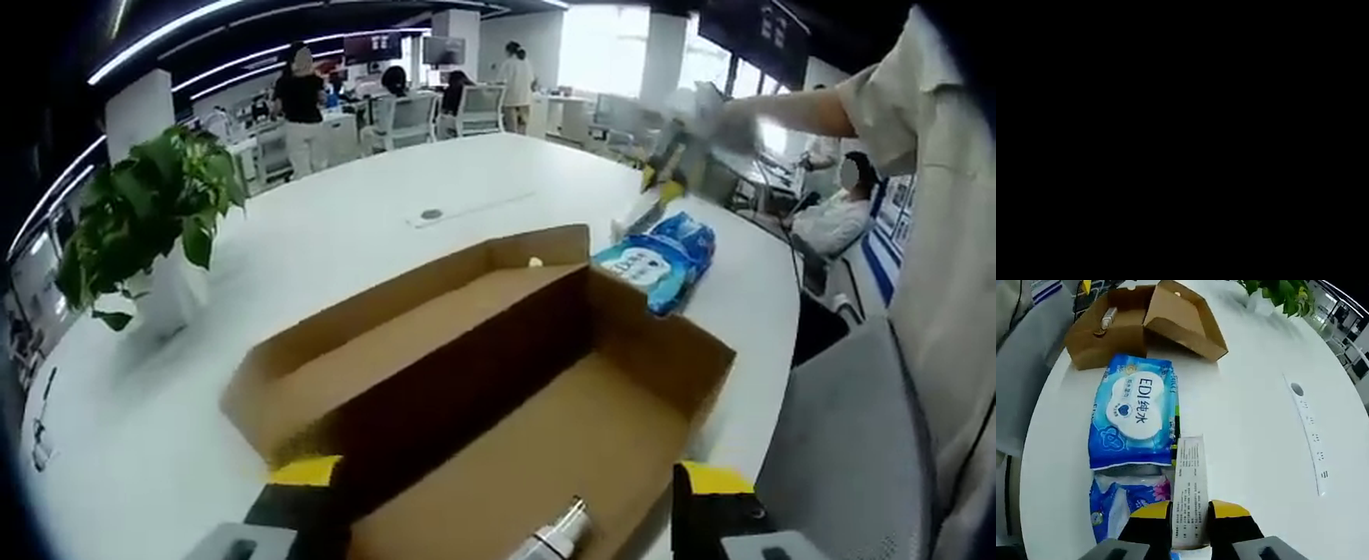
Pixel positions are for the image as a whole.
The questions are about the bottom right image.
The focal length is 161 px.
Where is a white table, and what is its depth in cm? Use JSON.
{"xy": [1250, 418], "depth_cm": 26.6}
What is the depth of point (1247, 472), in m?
0.23
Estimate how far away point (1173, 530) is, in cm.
9.3
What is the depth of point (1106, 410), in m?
0.18
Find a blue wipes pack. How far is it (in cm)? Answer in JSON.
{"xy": [1132, 410], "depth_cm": 19.2}
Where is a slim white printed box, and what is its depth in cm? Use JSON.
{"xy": [1189, 487], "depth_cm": 12.4}
